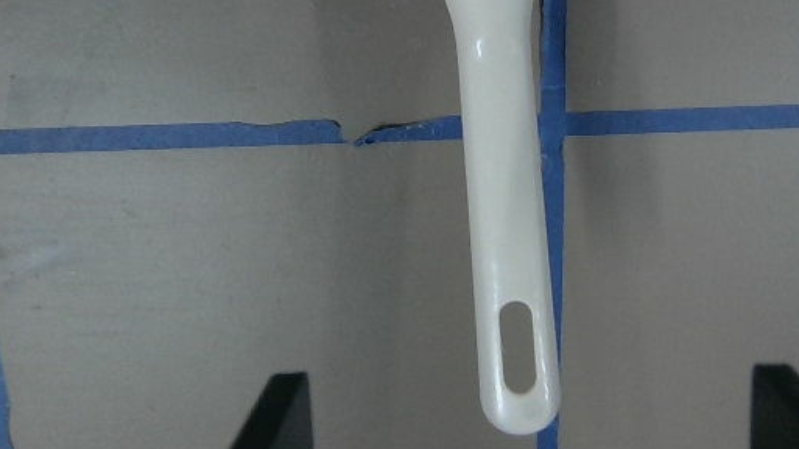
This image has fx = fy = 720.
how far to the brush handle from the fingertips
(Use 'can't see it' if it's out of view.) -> around 94 millimeters
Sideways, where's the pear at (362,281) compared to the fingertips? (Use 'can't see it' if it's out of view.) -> can't see it
